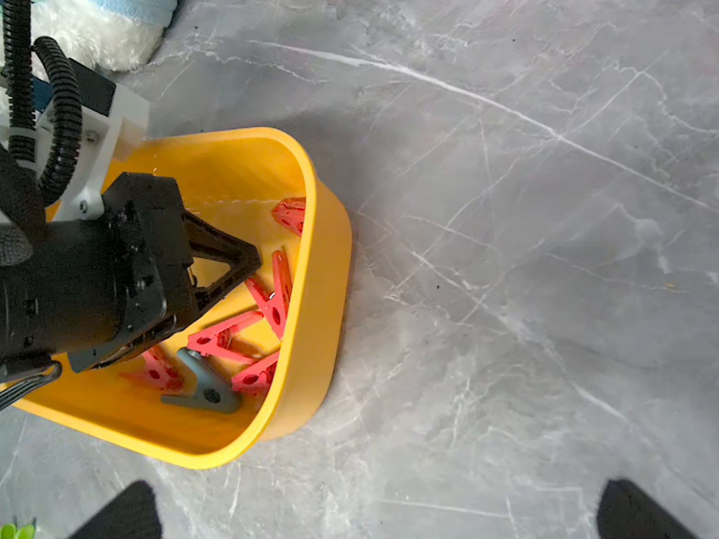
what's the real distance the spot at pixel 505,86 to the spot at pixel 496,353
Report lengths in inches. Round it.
6

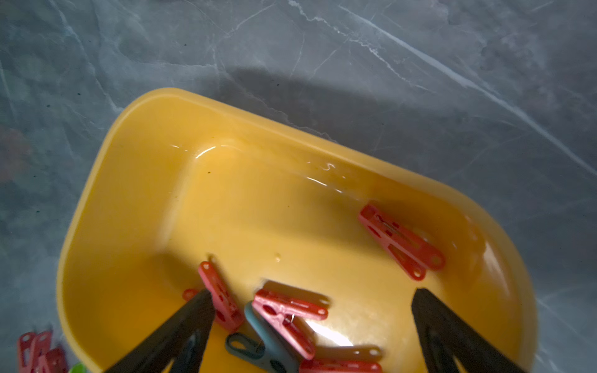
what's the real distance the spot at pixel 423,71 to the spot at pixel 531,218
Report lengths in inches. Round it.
5

